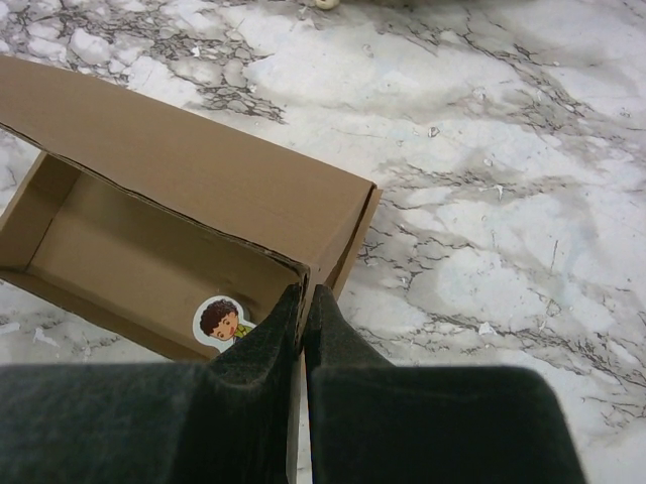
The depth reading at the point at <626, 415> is 223 millimeters.
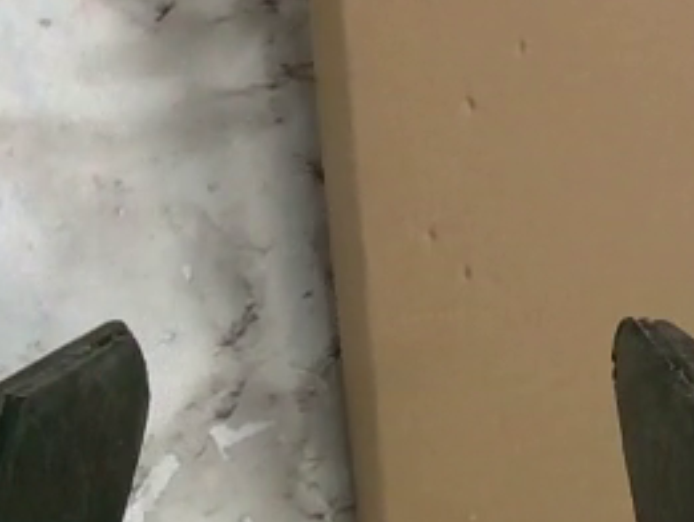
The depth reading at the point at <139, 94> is 265 millimeters.
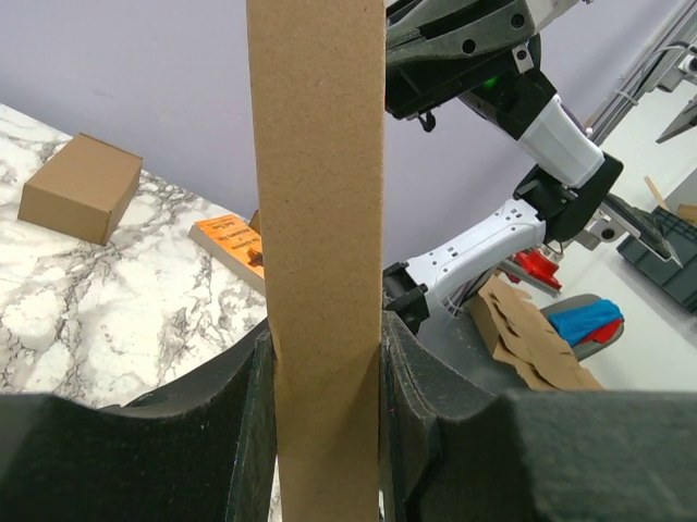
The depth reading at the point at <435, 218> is 859 millimeters.
